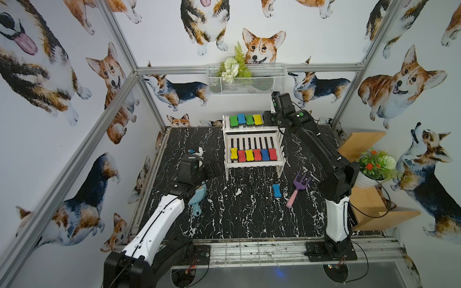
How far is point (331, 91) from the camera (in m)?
1.089
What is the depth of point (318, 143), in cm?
56.3
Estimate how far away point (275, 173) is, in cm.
101.1
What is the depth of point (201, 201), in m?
0.902
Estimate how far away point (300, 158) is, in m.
1.070
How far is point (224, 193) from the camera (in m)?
0.931
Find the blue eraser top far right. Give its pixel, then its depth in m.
(277, 193), 0.918 m
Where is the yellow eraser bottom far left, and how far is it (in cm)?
(233, 151), 93.2 cm
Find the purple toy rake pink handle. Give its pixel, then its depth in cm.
(302, 184), 95.9 cm
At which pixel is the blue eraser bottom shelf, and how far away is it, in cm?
(265, 157), 89.6 cm
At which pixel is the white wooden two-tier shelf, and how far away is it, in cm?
(247, 143), 97.8 cm
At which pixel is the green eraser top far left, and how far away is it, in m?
(233, 122), 0.869 m
